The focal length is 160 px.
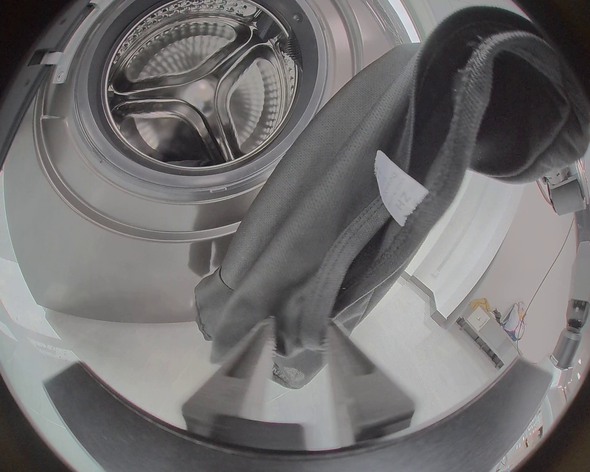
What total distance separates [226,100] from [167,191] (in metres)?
0.34

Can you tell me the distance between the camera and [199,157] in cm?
38.1

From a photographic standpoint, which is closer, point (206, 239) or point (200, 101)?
point (206, 239)

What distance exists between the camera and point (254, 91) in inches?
13.77

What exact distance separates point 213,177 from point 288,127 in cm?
13.3

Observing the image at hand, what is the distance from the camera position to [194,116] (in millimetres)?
300

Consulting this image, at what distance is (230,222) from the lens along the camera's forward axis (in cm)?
23.6

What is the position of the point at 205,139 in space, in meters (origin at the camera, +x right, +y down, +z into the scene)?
(-0.241, -0.260, 0.356)

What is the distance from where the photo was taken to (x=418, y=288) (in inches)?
73.16

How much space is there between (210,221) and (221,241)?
38 mm

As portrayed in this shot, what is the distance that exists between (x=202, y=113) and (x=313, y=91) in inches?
12.27

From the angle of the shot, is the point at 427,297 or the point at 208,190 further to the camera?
the point at 427,297

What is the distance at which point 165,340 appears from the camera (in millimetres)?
232

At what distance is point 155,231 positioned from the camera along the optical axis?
0.571ft

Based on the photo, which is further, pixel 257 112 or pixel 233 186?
pixel 257 112

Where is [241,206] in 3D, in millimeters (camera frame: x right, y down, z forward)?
(-80, -44, 234)

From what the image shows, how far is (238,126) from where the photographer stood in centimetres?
39.1

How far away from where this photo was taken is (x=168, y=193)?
0.525 feet

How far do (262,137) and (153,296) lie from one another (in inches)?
20.17

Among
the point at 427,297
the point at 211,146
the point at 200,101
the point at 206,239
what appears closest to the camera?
the point at 206,239

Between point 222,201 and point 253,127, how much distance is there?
0.36 m

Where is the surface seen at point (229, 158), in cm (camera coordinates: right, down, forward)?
(-19.5, -23.0, 42.7)

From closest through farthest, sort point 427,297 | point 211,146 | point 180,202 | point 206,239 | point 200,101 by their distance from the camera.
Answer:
point 180,202 → point 206,239 → point 200,101 → point 211,146 → point 427,297
